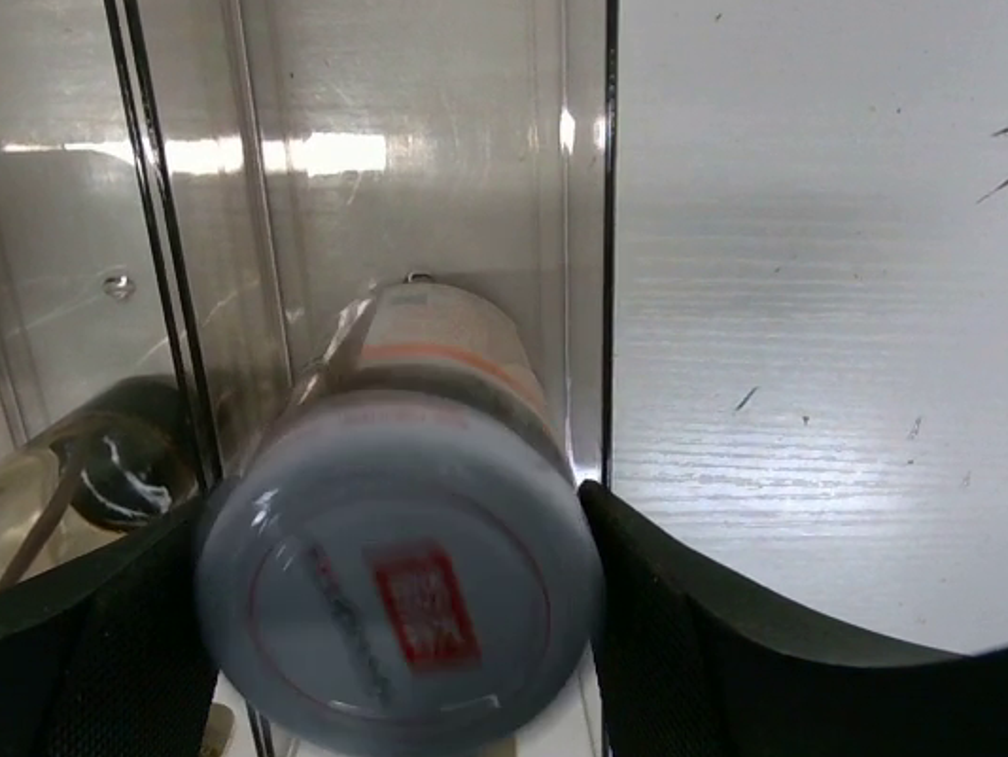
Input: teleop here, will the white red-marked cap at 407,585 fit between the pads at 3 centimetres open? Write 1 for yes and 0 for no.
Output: 0
